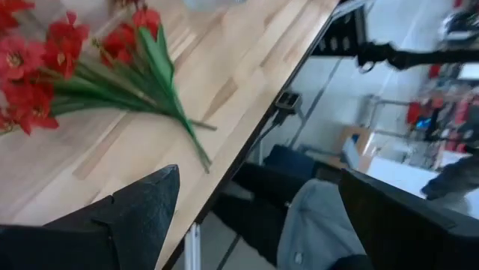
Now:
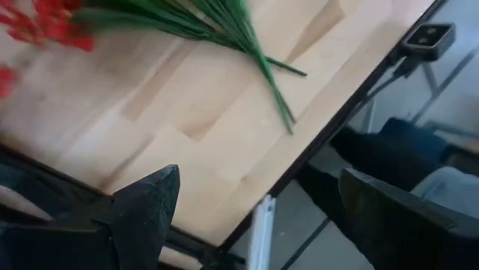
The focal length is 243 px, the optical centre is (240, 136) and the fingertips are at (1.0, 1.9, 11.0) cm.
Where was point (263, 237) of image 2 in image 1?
[194, 257]
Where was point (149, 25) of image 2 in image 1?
[104, 105]
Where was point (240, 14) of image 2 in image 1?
[170, 92]
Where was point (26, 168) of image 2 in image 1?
out of view
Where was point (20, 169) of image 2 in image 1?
out of view
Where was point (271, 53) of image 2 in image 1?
[191, 116]
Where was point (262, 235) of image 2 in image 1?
[192, 256]
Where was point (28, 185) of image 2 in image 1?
out of view
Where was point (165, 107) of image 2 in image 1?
[110, 165]
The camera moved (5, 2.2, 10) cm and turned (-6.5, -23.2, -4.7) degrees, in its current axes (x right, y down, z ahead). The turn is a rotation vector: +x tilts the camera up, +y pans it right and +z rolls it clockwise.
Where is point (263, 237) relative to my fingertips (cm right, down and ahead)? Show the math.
Same point in image 1: (194, 257)
Lens distortion: small
Corrected for the turn = (194, 257) rotated by (6.5, 23.2, 4.7) degrees = (285, 224)
Shift in x = 285 − 263 = 22 px
Pixels from centre = 285 − 240 = 45 px
Depth = (focal length × move right − pixels from centre × move ahead) ÷ shift = (243 × 5 − 45 × 10) ÷ 22 = (1215 − 450) ÷ 22 = 765 ÷ 22 = 34.8 cm
Right of the camera = (x − centre x) × depth ÷ focal length = (263 − 240) × 34.8 ÷ 243 = 3.3 cm
Down from the camera = (y − centre y) × depth ÷ focal length = (237 − 136) × 34.8 ÷ 243 = 14.5 cm
Offset = (right, down, depth) − fingertips = (3.3, 14.5, 34.8) − (1.0, 1.9, 11.0) = (2.3, 12.6, 23.8) cm
Between the fingers? no
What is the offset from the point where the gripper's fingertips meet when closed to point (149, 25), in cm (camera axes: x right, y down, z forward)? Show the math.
Same point in image 1: (104, 105)
Lens distortion: small
Corrected for the turn = (104, 105) rotated by (6.5, 23.2, 4.7) degrees = (216, 76)
Shift in x = 216 − 149 = 67 px
Pixels from centre = 216 − 240 = -24 px
Depth = (focal length × move right − pixels from centre × move ahead) ÷ shift = (243 × 5 − (-24) × 10) ÷ 67 = (1215 − (-240)) ÷ 67 = 1455 ÷ 67 = 21.7 cm
Right of the camera ≈ -8.3 cm
Down from the camera ≈ -10.1 cm
Offset = (right, down, depth) − fingertips = (-8.3, -10.1, 21.7) − (1.0, 1.9, 11.0) = (-9.3, -12.0, 10.7) cm
Between the fingers? no
